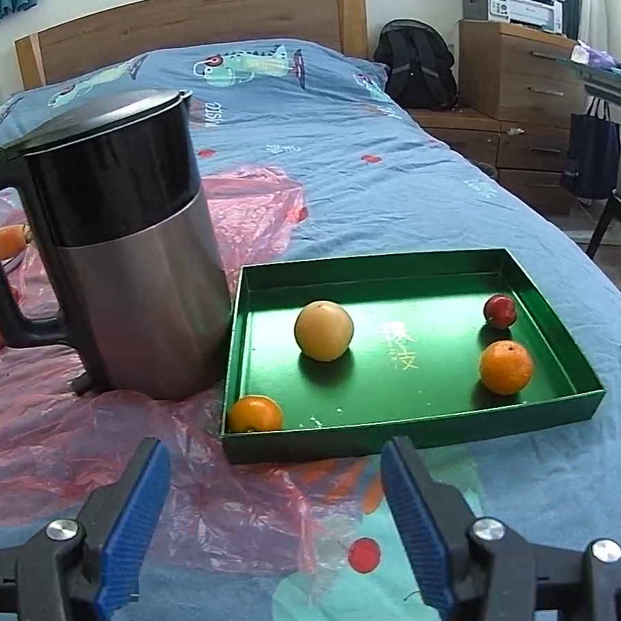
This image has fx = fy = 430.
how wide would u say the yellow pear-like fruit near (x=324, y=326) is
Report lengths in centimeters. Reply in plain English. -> Side to side, the width of the yellow pear-like fruit near (x=324, y=326) is about 4.8 centimeters.
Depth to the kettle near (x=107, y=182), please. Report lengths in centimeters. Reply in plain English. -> The kettle near (x=107, y=182) is at a depth of 24.0 centimeters.
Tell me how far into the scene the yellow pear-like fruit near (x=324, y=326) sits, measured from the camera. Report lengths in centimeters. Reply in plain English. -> Seen from the camera, the yellow pear-like fruit near (x=324, y=326) lies at a depth of 34.7 centimeters.
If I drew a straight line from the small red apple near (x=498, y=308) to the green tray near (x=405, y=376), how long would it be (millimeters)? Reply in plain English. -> The distance from the small red apple near (x=498, y=308) to the green tray near (x=405, y=376) is 115 millimeters.
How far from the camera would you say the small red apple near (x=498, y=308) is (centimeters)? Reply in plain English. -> The camera sees the small red apple near (x=498, y=308) at a depth of 35.5 centimeters.
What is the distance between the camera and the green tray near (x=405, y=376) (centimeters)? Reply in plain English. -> Measured from the camera, the green tray near (x=405, y=376) is 34.0 centimeters away.
